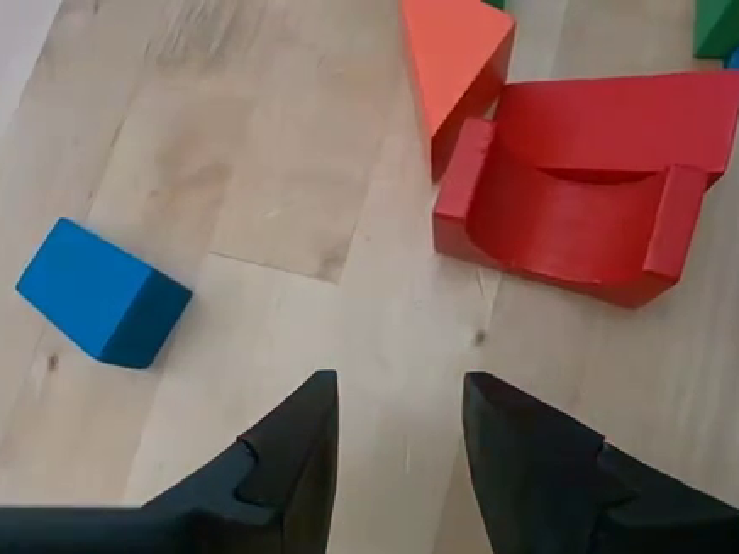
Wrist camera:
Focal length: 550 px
Prompt: one word, left or right: which side of the red arch block seen at (x=594, y=183) is the lone blue block seen at (x=102, y=293) on in the picture?
Response: Left.

Prompt: Direction in the image for moving the red arch block seen at (x=594, y=183) to the lone blue block seen at (x=102, y=293)? Answer up or down.
Response: Down.

